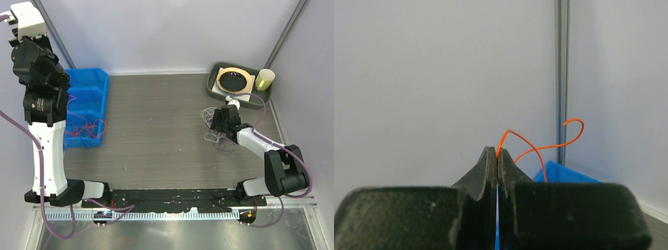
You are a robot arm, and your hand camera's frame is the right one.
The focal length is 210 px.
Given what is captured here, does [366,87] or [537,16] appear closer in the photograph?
[366,87]

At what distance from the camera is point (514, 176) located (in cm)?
8.8

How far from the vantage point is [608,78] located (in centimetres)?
54.2

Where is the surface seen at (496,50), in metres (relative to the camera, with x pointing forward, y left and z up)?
(0.406, 0.011, 0.151)

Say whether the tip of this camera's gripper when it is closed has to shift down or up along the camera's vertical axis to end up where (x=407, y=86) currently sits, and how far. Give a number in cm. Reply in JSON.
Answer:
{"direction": "up", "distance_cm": 7.6}

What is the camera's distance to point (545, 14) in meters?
0.488

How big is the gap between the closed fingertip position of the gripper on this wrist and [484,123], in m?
0.301

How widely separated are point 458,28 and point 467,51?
0.040 meters

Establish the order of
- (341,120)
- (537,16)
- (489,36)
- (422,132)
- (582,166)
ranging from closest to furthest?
(341,120)
(422,132)
(489,36)
(537,16)
(582,166)

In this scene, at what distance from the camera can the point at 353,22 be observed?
0.230 m

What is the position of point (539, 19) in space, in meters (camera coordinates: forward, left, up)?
(0.477, -0.090, 0.252)

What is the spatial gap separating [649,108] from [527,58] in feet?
1.104

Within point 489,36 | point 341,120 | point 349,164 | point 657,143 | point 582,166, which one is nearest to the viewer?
point 341,120

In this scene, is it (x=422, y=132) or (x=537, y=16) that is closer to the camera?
(x=422, y=132)

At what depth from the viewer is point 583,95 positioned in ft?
2.033

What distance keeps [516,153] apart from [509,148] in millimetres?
46

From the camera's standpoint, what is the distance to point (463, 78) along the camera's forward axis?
1.209 feet

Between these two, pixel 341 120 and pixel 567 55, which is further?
pixel 567 55

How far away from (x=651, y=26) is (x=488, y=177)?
1.726 ft

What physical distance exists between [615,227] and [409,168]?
36.0cm

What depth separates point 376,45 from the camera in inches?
9.95

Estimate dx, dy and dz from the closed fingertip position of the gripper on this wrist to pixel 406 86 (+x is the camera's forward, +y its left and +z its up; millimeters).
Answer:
(147, 135, 76)

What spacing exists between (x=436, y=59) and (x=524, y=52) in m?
0.230

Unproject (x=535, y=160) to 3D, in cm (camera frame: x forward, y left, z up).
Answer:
(69.1, -11.3, -11.7)

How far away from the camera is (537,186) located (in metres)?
0.034

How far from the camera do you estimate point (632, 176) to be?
2.162 feet

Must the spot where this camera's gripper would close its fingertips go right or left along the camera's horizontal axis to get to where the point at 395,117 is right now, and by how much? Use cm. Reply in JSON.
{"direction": "left", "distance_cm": 15.2}
